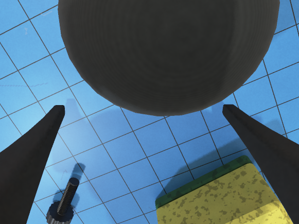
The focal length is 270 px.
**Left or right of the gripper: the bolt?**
Left, no doubt.

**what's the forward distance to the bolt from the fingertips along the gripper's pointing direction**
1.0 centimeters forward.

